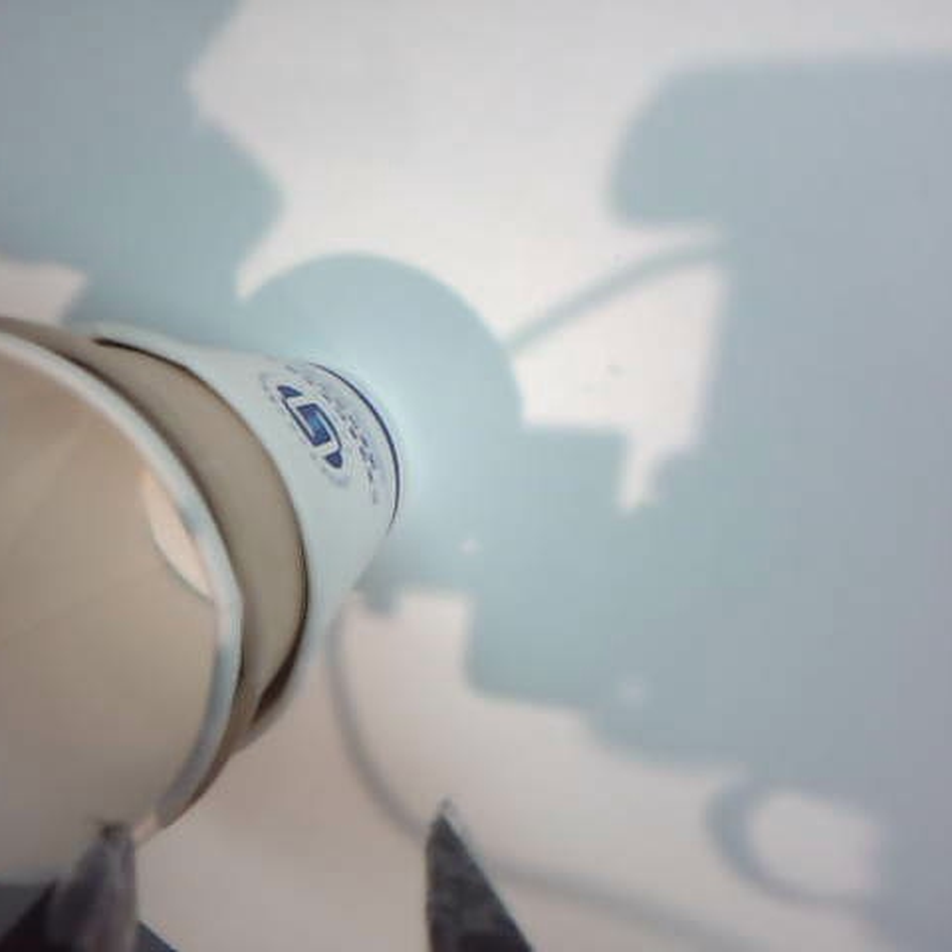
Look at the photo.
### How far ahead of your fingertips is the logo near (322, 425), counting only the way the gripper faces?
Approximately 74 mm.

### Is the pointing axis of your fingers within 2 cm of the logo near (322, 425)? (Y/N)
Y.

